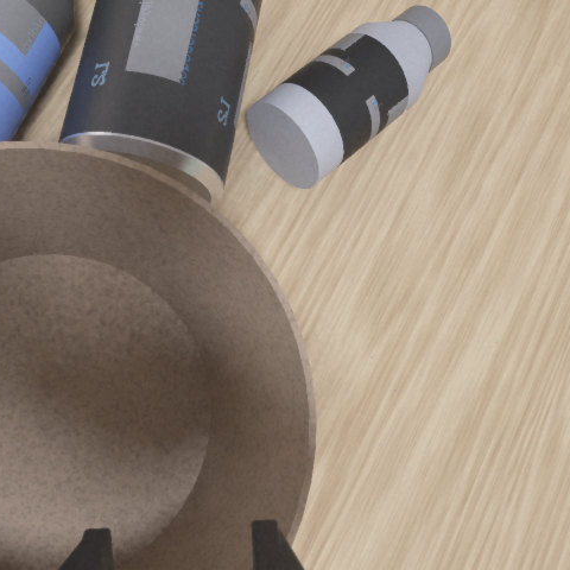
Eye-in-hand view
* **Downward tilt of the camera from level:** 69 degrees
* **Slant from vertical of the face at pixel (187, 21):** 85 degrees
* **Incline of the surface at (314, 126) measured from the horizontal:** 10 degrees
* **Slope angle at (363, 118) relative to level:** 39 degrees
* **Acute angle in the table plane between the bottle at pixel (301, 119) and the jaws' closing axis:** 38 degrees
